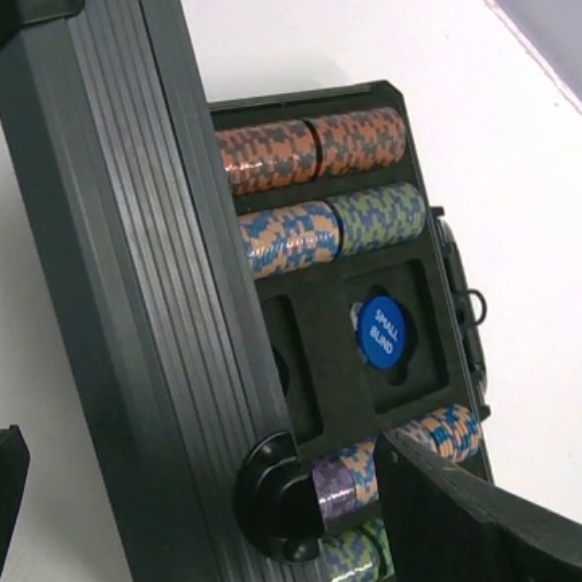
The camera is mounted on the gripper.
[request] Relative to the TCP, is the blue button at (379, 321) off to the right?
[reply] Yep.
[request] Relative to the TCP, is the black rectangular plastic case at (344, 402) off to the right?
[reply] Yep.
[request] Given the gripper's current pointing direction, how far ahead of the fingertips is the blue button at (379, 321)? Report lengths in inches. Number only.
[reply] 8.4
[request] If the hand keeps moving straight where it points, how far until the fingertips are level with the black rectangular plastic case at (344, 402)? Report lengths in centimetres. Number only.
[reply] 15.9
